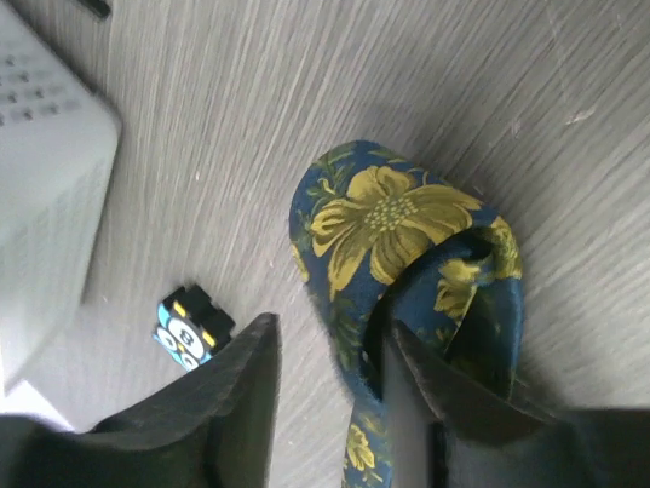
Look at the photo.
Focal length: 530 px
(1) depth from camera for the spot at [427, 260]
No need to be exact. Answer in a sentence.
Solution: It's about 15 cm away.
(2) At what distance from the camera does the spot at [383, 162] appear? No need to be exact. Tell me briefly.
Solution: Somewhere near 16 cm.
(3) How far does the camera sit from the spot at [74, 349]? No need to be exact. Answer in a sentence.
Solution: The camera is 55 cm from the spot at [74, 349].
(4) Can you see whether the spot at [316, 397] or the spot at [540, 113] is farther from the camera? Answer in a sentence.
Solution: The spot at [316, 397] is farther.
